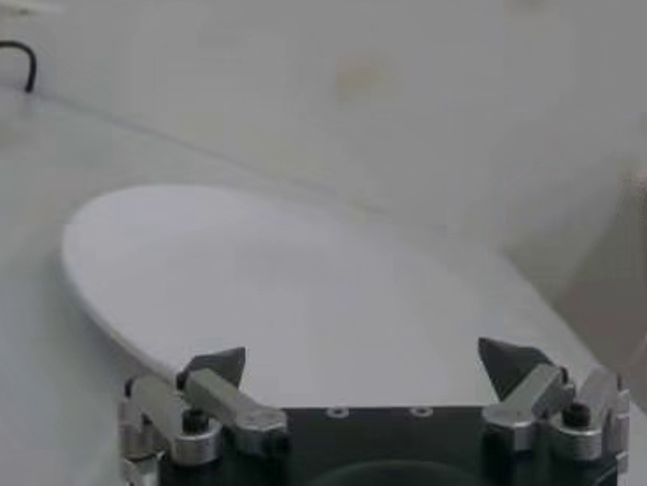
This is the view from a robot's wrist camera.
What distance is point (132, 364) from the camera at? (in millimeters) 281 millimeters
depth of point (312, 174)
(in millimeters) 719 millimeters
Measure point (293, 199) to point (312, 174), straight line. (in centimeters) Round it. 9 centimeters
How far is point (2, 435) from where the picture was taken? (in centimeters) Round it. 22 centimeters
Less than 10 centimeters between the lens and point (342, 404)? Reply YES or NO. NO
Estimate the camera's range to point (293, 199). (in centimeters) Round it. 64 centimeters
